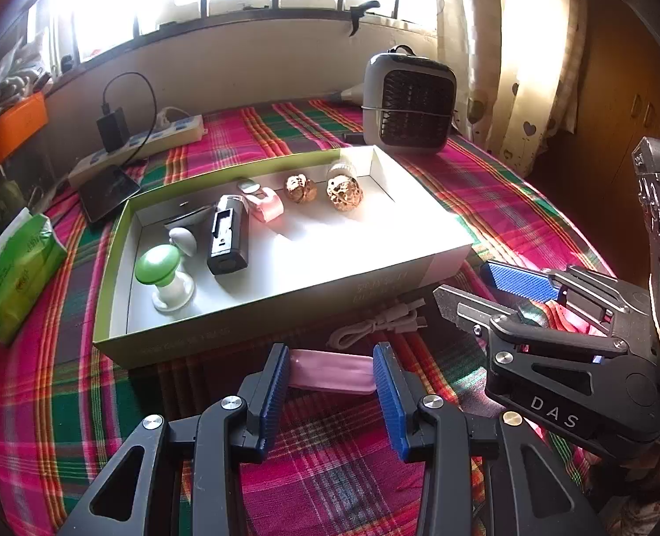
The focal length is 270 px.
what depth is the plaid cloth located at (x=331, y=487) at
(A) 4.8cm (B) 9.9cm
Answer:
B
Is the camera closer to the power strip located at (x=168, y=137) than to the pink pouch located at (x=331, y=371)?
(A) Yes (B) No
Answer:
B
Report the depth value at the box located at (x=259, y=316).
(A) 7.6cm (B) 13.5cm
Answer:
B
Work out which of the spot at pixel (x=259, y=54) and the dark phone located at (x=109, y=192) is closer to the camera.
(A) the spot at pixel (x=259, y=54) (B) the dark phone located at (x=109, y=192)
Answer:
B
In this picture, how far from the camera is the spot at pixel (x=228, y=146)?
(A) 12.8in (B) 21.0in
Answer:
A
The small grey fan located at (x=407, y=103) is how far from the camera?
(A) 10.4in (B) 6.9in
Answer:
A
